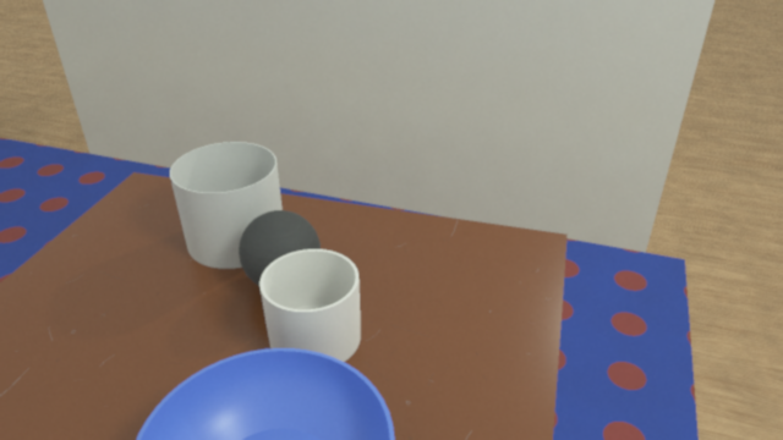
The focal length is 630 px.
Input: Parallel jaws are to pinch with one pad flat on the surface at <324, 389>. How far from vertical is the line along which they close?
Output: 56°
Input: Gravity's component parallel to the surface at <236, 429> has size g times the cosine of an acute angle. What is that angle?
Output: 57°
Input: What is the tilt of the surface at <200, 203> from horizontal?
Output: 89°
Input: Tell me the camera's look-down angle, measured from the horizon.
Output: 34°
